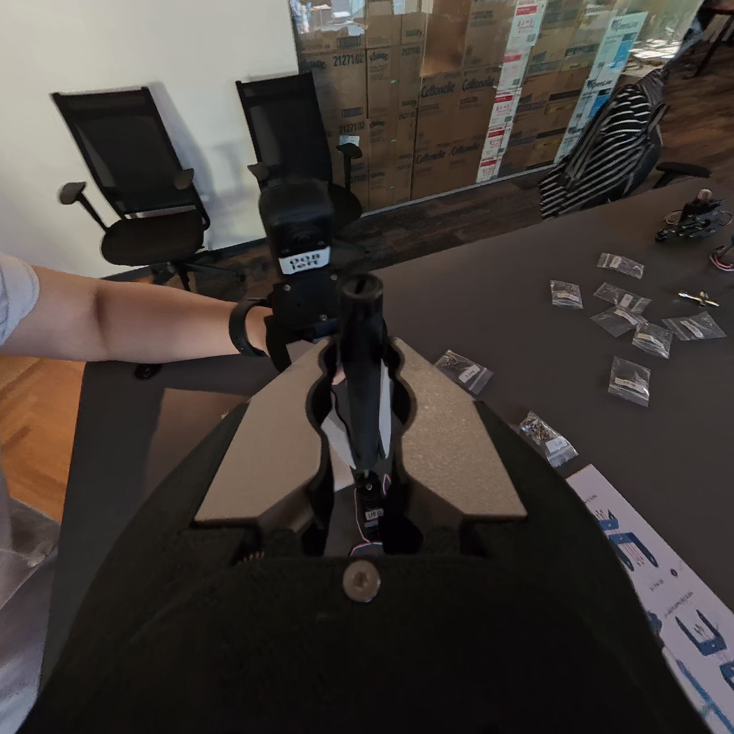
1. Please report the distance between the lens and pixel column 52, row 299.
32.7 centimeters.
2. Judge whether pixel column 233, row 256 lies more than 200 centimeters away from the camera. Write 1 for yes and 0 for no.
1
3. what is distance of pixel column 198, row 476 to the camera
7.2 centimeters.
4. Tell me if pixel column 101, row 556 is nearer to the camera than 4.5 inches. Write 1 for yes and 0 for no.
0
